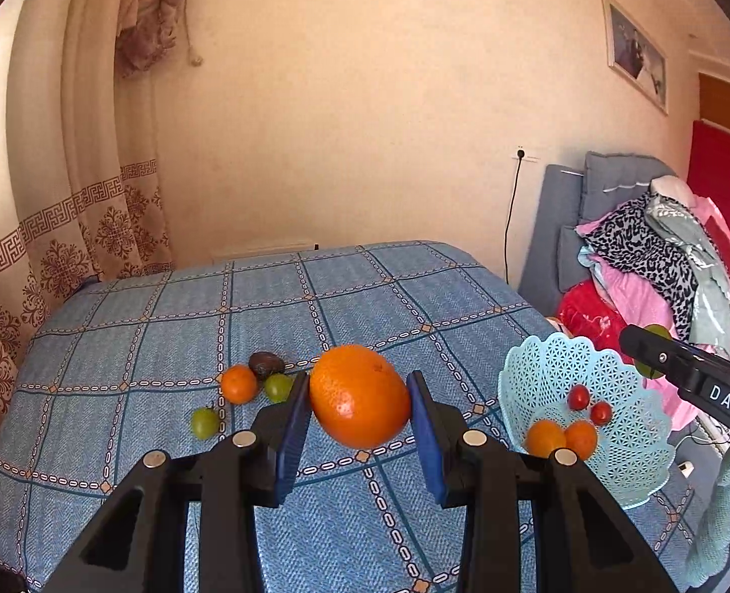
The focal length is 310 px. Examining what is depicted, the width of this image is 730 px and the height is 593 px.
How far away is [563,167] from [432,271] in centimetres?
131.3

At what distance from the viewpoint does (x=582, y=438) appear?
20.6cm

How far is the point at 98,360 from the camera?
287 mm

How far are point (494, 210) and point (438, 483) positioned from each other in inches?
58.31

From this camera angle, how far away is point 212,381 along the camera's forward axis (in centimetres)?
30.3

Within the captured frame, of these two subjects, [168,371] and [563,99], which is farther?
[563,99]

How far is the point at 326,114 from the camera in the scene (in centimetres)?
96.4

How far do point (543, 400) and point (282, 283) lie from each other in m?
0.41

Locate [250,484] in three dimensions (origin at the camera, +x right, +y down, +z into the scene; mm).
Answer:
(-28, 47, 63)

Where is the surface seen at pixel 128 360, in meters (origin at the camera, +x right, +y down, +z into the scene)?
(-0.297, 0.079, 0.299)

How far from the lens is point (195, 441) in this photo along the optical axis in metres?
0.24

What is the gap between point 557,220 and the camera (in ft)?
4.30

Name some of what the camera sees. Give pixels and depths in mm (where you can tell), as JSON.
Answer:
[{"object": "pale blue lattice basket", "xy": [630, 452]}, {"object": "dark fruit", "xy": [266, 364], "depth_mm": 301}, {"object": "small green fruit", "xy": [204, 423], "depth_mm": 238}]

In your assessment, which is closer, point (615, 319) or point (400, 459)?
point (400, 459)

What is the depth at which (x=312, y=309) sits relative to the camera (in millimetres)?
423

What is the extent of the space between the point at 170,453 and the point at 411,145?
1.20 metres

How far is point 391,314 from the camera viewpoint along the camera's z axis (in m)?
0.41
